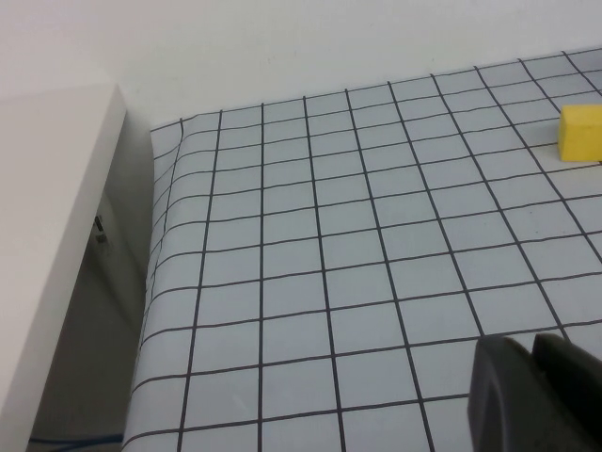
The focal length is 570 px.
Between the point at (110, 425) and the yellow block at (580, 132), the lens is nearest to the yellow block at (580, 132).
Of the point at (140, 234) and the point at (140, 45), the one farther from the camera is the point at (140, 234).
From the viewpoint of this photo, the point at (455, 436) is 35.4 cm away.
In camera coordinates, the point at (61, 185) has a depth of 55.3 cm.
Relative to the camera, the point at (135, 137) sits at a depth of 78.7 cm.
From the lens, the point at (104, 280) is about 88.0 cm away.
